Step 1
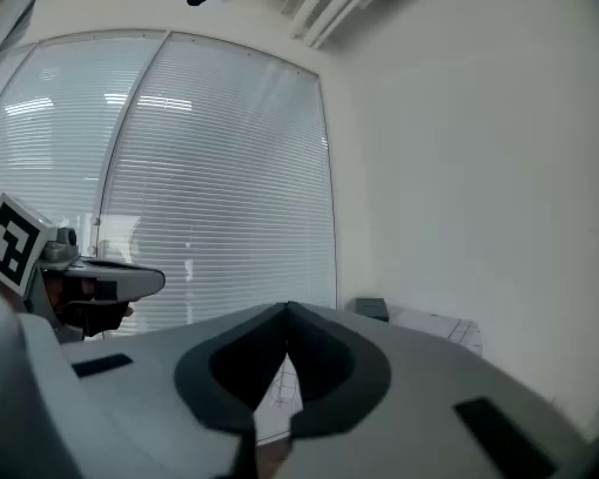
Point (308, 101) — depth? Roughly 96.9 cm.
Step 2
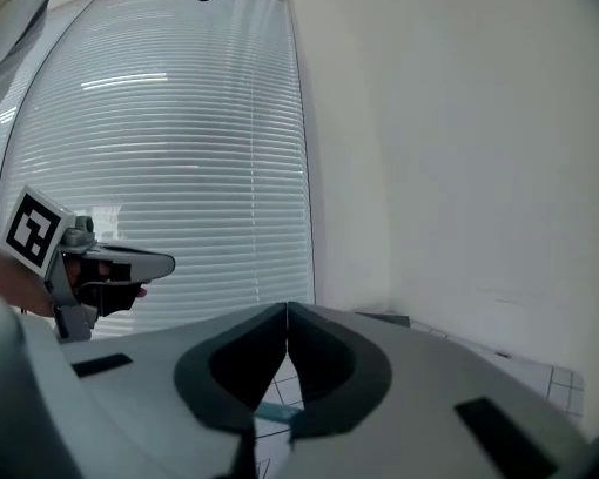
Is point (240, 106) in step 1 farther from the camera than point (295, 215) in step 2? Yep.
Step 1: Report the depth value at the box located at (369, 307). Roughly 81.4 cm.
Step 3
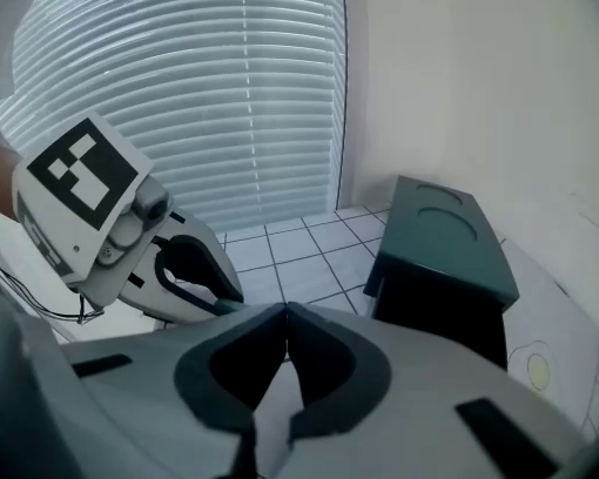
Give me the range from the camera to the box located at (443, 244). Roughly 15.9 cm.
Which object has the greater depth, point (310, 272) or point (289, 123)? Point (289, 123).
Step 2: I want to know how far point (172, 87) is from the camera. Roughly 33.3 cm.
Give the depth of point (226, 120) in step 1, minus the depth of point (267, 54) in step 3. 52.8 cm.
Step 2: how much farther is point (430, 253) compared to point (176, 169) Roughly 7.8 cm.
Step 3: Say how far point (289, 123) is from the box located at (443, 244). Roughly 28.2 cm.
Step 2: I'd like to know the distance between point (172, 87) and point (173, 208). Roughly 37.5 cm.
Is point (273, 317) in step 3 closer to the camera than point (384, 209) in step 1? Yep.
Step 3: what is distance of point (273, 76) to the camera Roughly 20.7 cm.
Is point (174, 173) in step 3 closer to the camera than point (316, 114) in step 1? Yep.
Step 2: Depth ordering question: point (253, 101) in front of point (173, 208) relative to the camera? Nope.
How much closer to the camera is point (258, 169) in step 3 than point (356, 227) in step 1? 74.5 cm.
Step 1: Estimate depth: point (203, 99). Roughly 65.0 cm.
